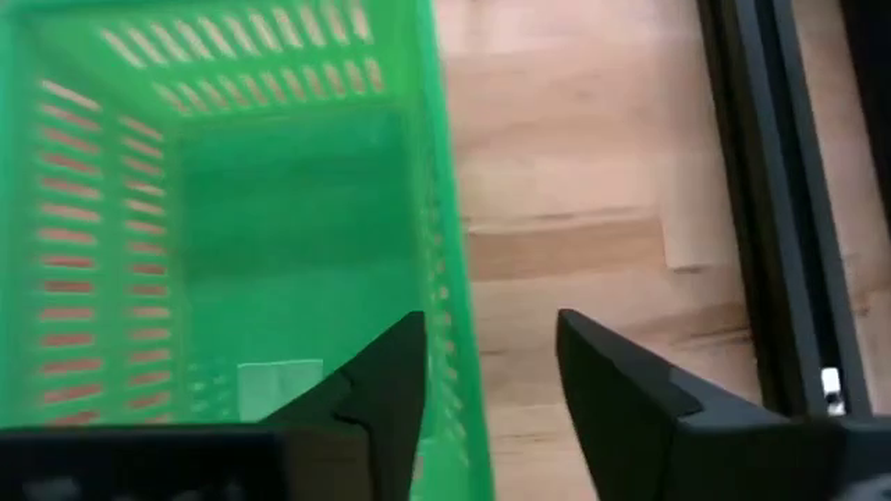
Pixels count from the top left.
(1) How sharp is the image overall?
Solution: The image is somewhat blurry, with little fine detail visible.
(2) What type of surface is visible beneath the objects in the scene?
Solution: A light brown wooden surface
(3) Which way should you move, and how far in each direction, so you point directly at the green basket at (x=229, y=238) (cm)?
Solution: 9.2 cm to the left, then 0.3 cm up
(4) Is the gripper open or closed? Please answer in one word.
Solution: Open
